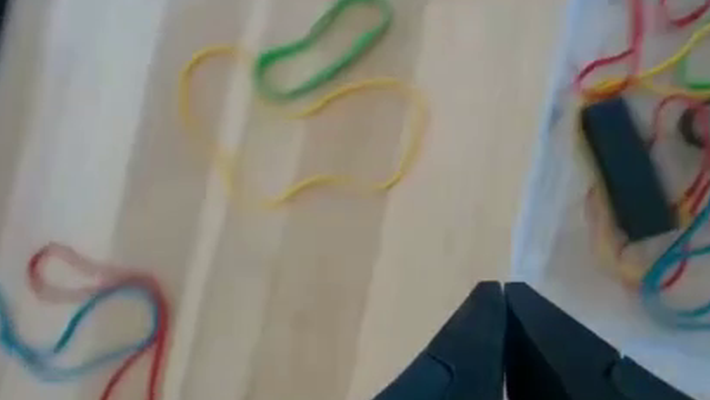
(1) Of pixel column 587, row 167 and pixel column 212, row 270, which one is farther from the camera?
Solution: Pixel column 212, row 270.
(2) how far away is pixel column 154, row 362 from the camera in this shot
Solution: About 0.29 m.
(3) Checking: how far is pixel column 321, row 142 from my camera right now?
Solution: About 0.28 m.
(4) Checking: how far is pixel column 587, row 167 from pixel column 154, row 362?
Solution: About 0.23 m.
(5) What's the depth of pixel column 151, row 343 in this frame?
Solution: About 0.29 m.
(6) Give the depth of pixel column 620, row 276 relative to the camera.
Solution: About 0.22 m.
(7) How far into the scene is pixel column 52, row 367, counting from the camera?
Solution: About 0.31 m.
